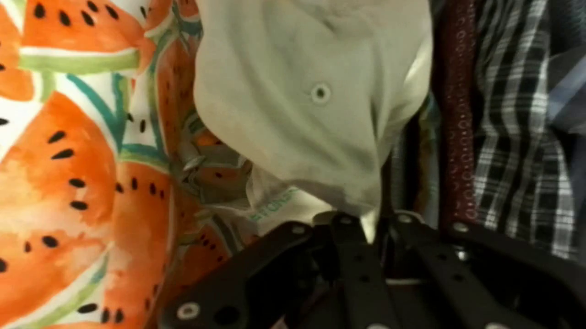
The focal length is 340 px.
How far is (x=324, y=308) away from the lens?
0.087 meters

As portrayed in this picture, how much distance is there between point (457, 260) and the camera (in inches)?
3.78

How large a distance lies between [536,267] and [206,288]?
0.095 metres

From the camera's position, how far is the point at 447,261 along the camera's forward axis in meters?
0.095

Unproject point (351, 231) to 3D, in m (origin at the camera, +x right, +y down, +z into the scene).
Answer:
(0.020, 0.023, 0.118)

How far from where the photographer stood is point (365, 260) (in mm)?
96

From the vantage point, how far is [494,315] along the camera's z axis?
73 mm

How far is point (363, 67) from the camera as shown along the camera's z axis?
0.117 m

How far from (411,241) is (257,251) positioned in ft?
0.163

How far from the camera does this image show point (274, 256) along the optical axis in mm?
105

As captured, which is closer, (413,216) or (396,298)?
(396,298)

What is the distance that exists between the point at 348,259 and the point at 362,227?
0.095ft

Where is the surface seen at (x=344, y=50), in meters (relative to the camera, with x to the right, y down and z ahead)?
(0.017, -0.041, 0.117)

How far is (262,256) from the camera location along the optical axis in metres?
0.105

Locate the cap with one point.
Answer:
(293, 100)

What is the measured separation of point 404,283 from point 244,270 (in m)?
0.046
